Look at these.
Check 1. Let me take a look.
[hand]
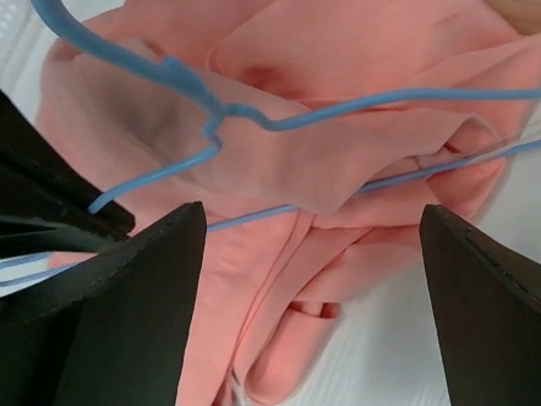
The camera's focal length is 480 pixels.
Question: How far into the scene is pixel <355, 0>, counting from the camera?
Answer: Approx. 252 mm

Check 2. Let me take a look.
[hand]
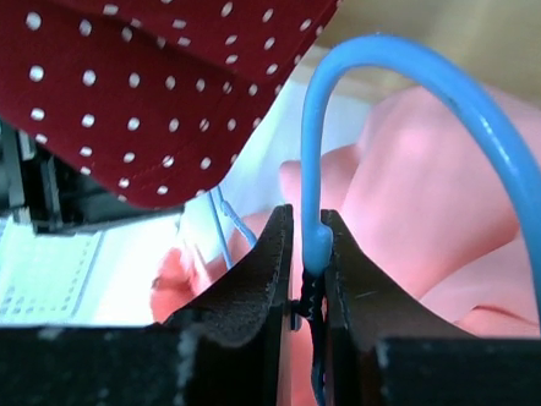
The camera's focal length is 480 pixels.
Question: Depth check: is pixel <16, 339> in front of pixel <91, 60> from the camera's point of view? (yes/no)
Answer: Yes

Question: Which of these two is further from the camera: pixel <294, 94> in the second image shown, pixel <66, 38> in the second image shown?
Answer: Pixel <294, 94> in the second image shown

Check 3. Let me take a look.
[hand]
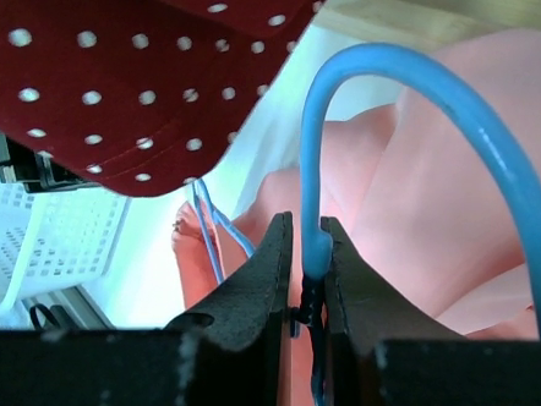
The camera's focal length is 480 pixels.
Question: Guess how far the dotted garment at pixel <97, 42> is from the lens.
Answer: Approx. 101 mm

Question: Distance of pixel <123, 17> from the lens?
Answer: Approx. 102 mm

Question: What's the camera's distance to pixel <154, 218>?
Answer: Approx. 497 mm

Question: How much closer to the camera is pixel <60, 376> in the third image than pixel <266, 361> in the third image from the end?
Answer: 224 mm

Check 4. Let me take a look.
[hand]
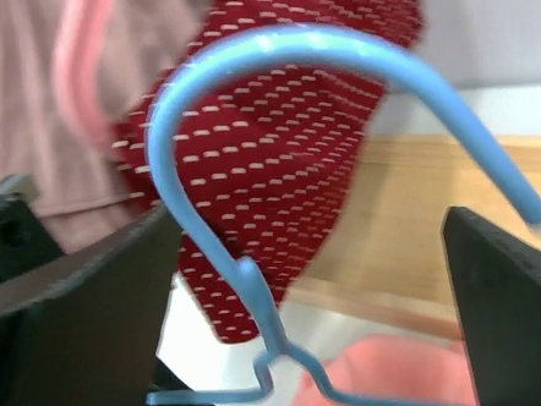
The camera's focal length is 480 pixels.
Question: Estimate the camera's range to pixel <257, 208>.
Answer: Approx. 311 mm

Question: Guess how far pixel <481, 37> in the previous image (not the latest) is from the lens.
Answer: Approx. 236 mm

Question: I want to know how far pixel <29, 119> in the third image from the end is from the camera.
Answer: Approx. 130 mm

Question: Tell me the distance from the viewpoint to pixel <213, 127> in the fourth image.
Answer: Approx. 285 mm

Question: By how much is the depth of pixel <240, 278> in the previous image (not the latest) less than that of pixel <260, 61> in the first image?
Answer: 168 mm

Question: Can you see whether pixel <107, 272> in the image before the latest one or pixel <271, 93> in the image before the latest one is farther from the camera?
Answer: Pixel <107, 272> in the image before the latest one

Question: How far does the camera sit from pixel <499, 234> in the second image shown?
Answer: Approx. 230 mm

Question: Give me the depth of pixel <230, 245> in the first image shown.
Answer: Approx. 260 mm

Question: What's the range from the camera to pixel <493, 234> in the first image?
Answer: Approx. 248 mm

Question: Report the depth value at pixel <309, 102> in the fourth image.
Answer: Approx. 356 mm

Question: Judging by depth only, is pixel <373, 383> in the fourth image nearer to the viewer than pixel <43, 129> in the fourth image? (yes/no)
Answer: No

